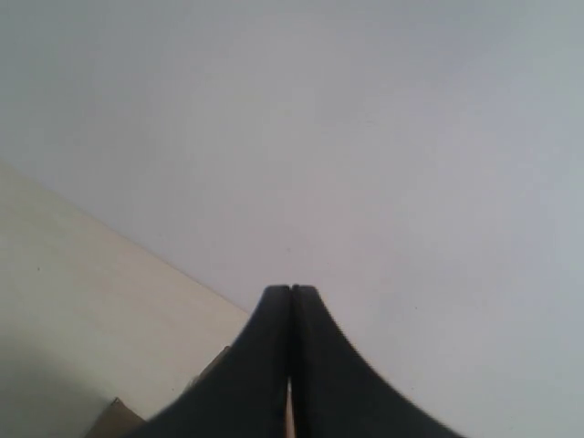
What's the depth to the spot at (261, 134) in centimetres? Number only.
63.8
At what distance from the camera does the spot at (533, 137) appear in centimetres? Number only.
64.4
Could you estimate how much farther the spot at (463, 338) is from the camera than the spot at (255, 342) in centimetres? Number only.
66.8
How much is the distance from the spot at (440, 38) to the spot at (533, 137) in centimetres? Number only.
19.8
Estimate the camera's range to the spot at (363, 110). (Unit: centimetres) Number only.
63.0
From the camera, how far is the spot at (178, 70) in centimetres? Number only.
60.6
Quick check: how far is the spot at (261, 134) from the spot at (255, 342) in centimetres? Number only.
56.6
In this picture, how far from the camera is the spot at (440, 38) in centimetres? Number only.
59.9
